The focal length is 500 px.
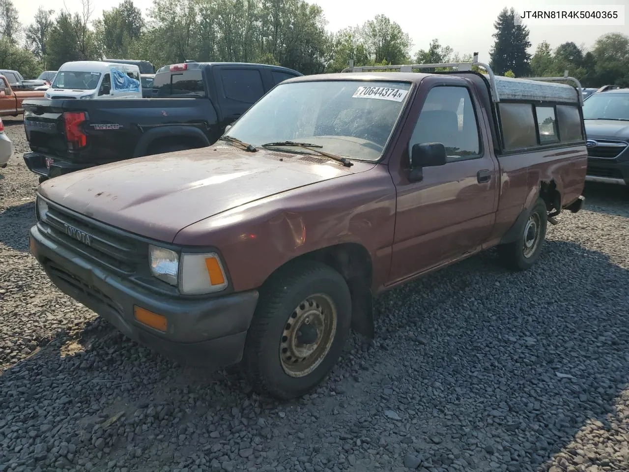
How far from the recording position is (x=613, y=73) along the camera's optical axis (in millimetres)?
54312

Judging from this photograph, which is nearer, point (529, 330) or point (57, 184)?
point (57, 184)

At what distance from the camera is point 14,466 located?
2.36 metres

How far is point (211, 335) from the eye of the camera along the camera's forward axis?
2.37m

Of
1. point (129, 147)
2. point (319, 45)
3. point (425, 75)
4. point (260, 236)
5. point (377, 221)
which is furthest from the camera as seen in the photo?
point (319, 45)

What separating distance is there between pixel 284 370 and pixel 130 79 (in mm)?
15589

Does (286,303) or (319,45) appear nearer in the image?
(286,303)

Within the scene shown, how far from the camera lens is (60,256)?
9.51 feet

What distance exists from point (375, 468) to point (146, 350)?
172 centimetres

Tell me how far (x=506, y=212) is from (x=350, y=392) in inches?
92.8

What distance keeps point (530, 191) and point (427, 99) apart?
178cm

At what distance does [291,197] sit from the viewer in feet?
8.85

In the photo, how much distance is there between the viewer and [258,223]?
2.46 metres

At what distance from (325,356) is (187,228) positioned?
1.23 metres

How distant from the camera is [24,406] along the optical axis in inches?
109

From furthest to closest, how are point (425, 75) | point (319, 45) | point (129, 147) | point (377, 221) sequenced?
point (319, 45)
point (129, 147)
point (425, 75)
point (377, 221)

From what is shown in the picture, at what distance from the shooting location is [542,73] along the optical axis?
6419cm

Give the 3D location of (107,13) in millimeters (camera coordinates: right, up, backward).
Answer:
(-28284, 30364, -68312)

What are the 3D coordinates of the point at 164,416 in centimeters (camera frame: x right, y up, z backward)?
(-82, -98, -273)

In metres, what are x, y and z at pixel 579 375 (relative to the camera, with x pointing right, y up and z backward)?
(1.77, -0.93, -3.34)

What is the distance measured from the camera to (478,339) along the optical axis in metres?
3.78

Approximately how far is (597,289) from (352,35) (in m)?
64.6

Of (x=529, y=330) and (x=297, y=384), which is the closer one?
(x=297, y=384)
